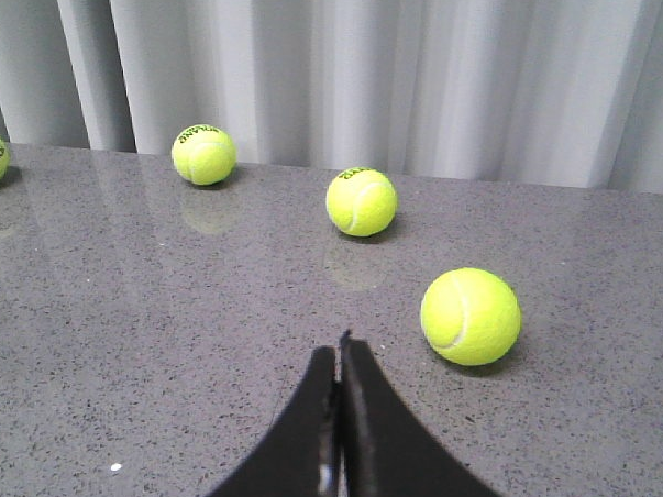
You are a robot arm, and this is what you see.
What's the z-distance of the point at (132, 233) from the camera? 20.7 in
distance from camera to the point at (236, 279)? 18.3 in
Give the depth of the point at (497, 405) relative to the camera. 14.0 in
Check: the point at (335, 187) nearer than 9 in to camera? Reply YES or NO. NO
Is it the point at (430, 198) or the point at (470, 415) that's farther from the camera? the point at (430, 198)
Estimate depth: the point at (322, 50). 24.4 in
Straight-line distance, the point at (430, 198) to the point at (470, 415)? 11.8 in
